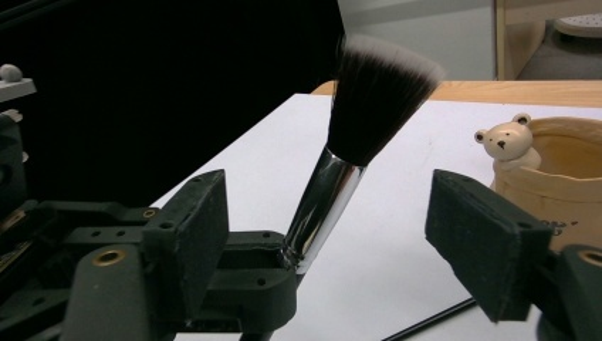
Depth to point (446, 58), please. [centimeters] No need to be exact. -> 145 cm
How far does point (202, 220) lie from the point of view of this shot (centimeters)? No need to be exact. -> 8 cm
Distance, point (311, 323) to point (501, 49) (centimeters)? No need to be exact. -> 148 cm
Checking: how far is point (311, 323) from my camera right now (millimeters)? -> 256 mm
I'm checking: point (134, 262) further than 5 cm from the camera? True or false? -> true
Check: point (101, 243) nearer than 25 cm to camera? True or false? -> true
